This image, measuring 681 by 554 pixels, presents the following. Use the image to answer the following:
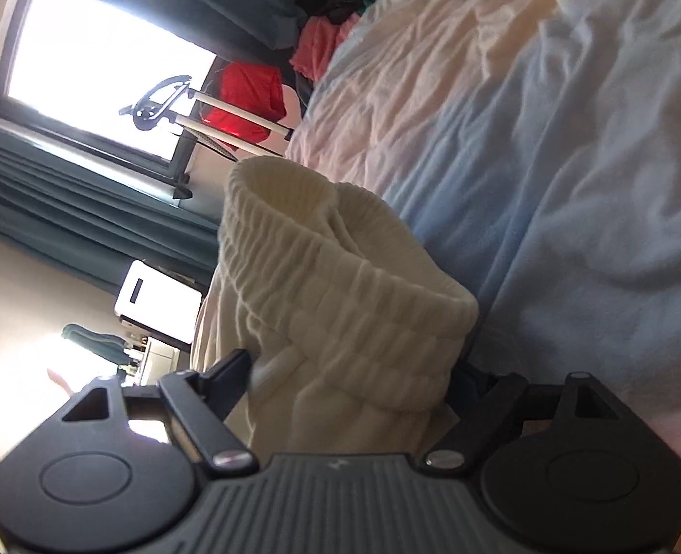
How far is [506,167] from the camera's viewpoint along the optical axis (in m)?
0.175

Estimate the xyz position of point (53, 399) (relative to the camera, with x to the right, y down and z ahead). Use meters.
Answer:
(-1.435, 0.622, 1.323)

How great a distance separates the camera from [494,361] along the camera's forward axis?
14.3cm

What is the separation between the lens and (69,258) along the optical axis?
1.768 meters

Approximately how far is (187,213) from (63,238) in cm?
86.7

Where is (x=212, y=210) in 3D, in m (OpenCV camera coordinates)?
(-0.677, -0.348, 1.832)

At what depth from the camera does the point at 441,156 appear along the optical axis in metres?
0.226

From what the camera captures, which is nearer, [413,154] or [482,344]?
[482,344]

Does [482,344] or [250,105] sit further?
[250,105]

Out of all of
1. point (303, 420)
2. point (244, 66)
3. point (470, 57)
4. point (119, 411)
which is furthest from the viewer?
point (244, 66)

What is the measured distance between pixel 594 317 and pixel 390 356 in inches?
3.02

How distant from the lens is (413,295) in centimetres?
9.8

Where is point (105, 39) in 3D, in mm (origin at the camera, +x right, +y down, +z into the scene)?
(-1148, -1146, 1208)

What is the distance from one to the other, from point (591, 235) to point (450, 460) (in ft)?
0.354

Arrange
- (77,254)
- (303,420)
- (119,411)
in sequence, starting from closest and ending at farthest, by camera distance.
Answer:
(119,411) < (303,420) < (77,254)

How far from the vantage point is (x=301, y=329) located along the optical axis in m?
0.108

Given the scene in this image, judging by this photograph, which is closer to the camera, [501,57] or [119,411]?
[119,411]

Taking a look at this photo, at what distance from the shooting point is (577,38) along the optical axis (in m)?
0.135

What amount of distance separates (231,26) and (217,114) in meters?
0.422

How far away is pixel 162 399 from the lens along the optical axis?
0.271 ft

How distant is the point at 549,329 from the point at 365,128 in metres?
0.305

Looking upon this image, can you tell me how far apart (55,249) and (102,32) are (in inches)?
50.18

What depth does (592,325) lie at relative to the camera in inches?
4.19
